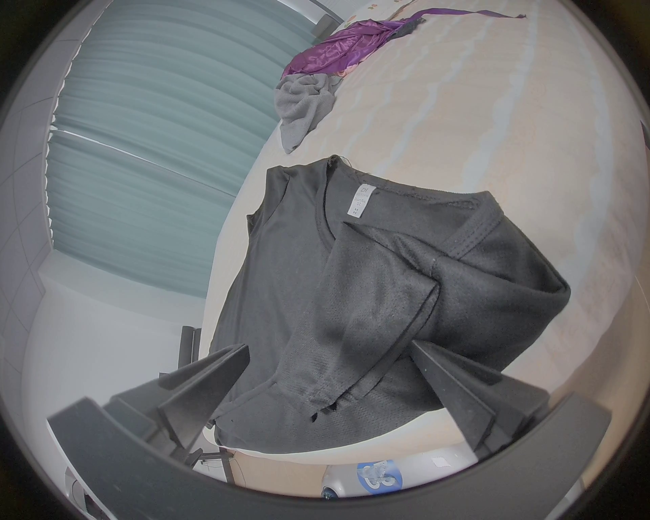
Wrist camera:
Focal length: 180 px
**Question:** How far away from the viewer does the spot at pixel x=463, y=214 sit?
1. 80 millimetres
2. 29 millimetres
3. 49 millimetres
4. 18 millimetres
**Answer:** 1

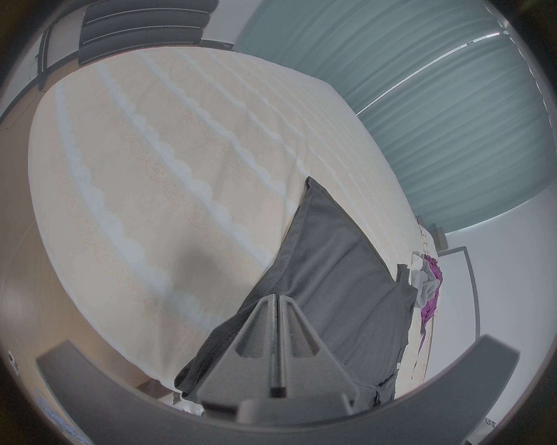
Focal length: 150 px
**Question:** How far away from the viewer does the spot at pixel x=183, y=271 sit?
1. 49 millimetres
2. 105 millimetres
**Answer:** 2

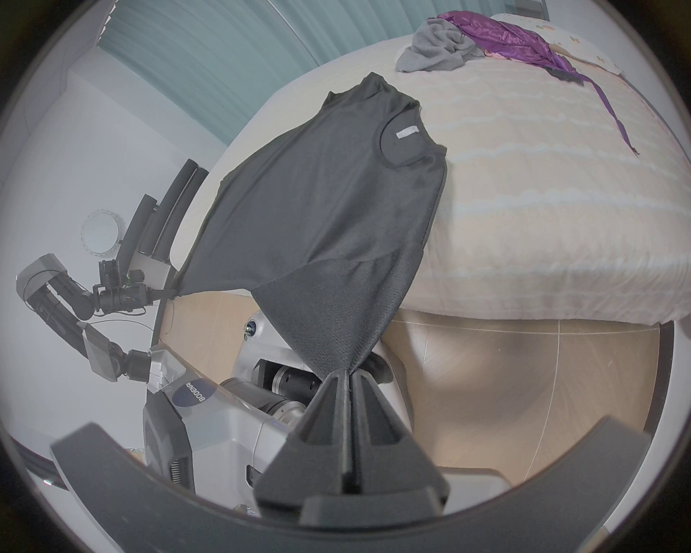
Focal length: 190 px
**Question:** How far away from the viewer does the spot at pixel x=389, y=194 sit?
1. 194 millimetres
2. 382 millimetres
3. 99 millimetres
**Answer:** 1

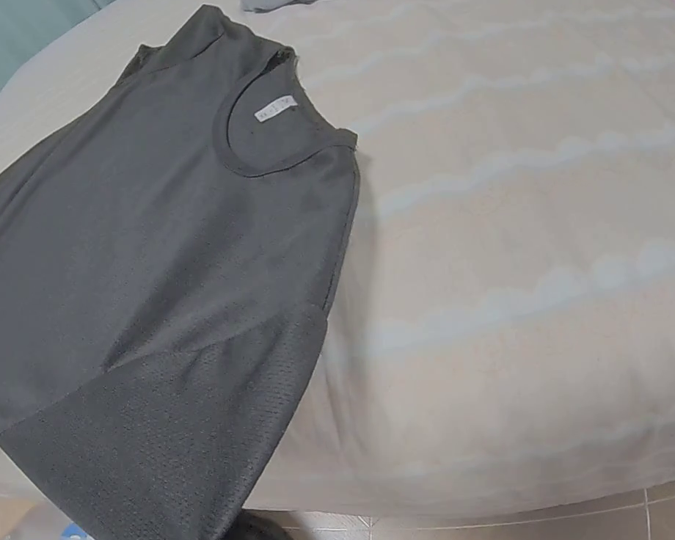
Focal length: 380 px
**Question:** How far away from the viewer does the spot at pixel x=325, y=488 sit?
1. 410 millimetres
2. 192 millimetres
**Answer:** 2

